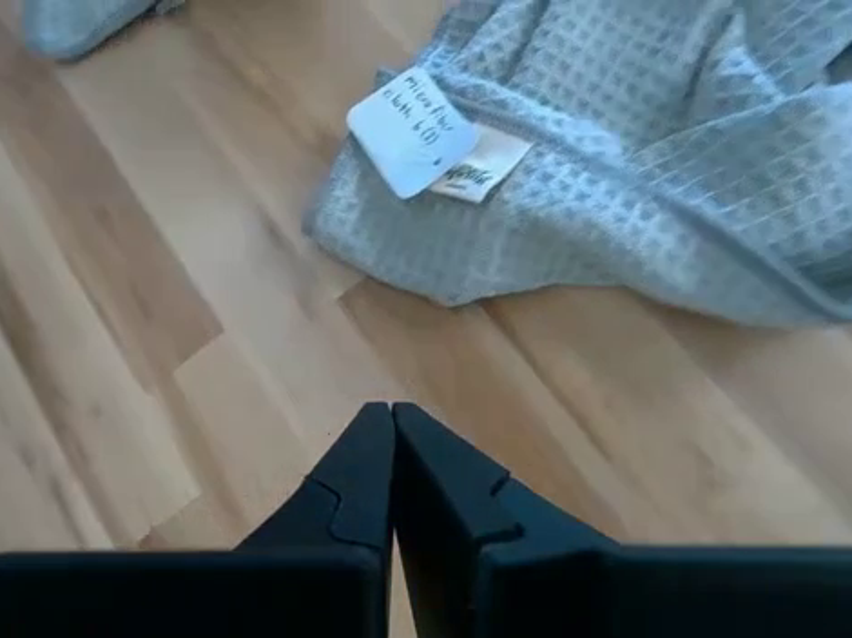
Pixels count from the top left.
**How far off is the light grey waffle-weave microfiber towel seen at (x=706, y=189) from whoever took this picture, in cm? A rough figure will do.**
19 cm

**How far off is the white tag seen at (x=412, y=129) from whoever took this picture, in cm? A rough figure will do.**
22 cm

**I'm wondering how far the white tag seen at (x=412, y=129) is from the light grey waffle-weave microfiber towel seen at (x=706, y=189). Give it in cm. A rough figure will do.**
10 cm

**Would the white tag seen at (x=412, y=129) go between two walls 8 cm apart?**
yes

